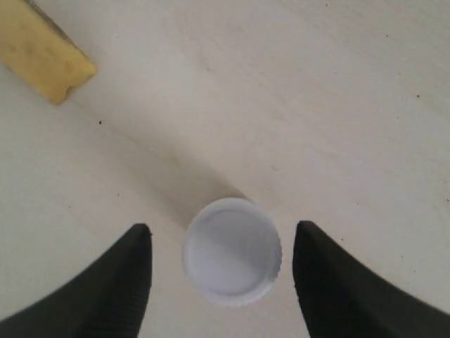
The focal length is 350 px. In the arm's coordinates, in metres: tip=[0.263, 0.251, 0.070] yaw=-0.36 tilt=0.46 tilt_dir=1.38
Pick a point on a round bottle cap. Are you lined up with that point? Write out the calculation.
Round bottle cap: at (232, 250)
Where the gripper would land: (222, 245)
Offset right in the picture: about 0.003 m
Offset up in the picture: about -0.002 m
Picture right, in the arm's axes = (cos(yaw), sin(yaw)) = (cos(-0.36), sin(-0.36)) = (0.936, -0.352)
Picture up, in the arm's axes = (-sin(yaw), cos(yaw)) = (0.352, 0.936)
Move = offset right * picture right + offset up * picture up = 0.003 * (0.936, -0.352) + (-0.002) * (0.352, 0.936) = (0.002, -0.003) m
New position = tip + move = (0.263, 0.251) + (0.002, -0.003) = (0.265, 0.248) m
Length of the move = sqrt(0.002^2 + (-0.003)^2) = 0.004 m
Lined up (within 0.02 m)? 0.004 < 0.02, so yes
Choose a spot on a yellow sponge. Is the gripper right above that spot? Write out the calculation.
Yellow sponge: at (38, 52)
Where the gripper would land: (222, 245)
Offset right in the picture: about -0.107 m
Offset up in the picture: about 0.093 m
Picture right, in the arm's axes = (cos(yaw), sin(yaw)) = (cos(-0.36), sin(-0.36)) = (0.936, -0.352)
Picture up, in the arm's axes = (-sin(yaw), cos(yaw)) = (0.352, 0.936)
Move = offset right * picture right + offset up * picture up = -0.107 * (0.936, -0.352) + 0.093 * (0.352, 0.936) = (-0.067, 0.125) m
New position = tip + move = (0.263, 0.251) + (-0.067, 0.125) = (0.196, 0.376) m
Length of the move = sqrt((-0.067)^2 + 0.125^2) = 0.142 m
Lined up (within 0.02 m)? 0.142 >= 0.02, so no
